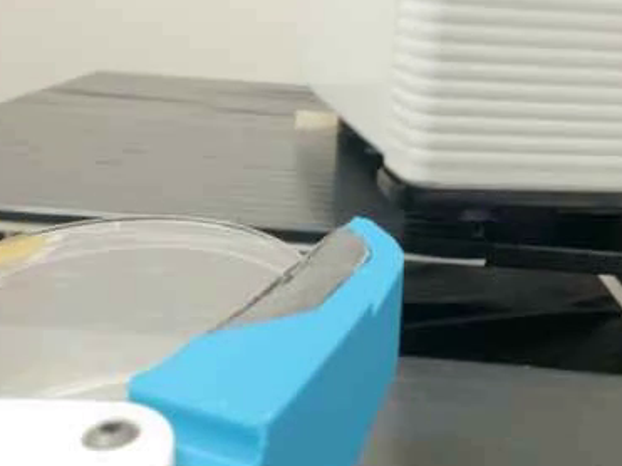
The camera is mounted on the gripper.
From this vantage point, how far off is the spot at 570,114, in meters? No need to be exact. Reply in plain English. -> The distance between the lens and the spot at 570,114 is 0.30 meters.
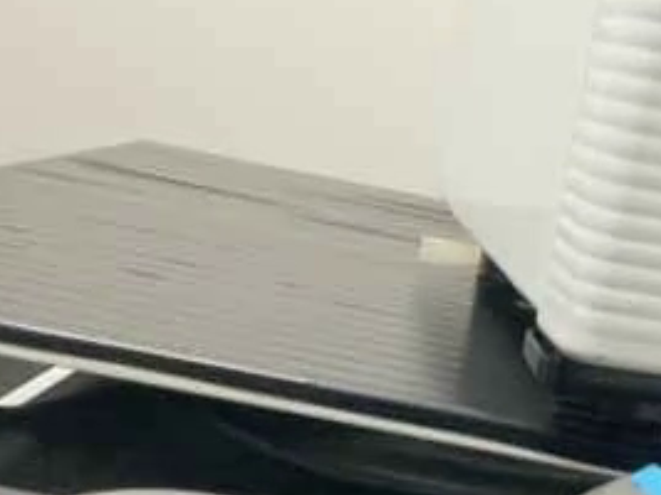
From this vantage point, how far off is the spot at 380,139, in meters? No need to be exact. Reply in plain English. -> The distance between the lens and the spot at 380,139 is 0.97 meters.
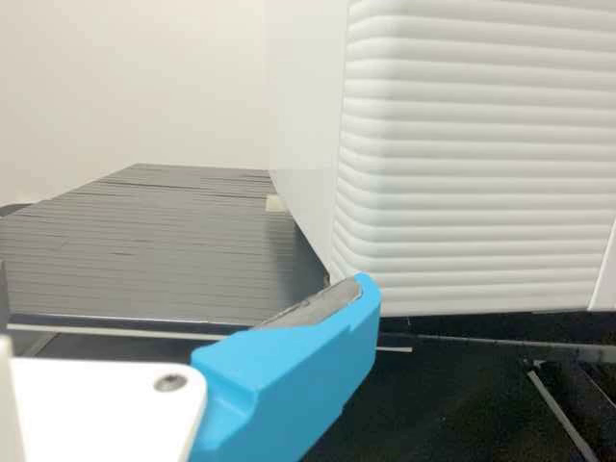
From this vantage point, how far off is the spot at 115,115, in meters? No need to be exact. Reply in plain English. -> The distance between the lens and the spot at 115,115 is 0.80 meters.
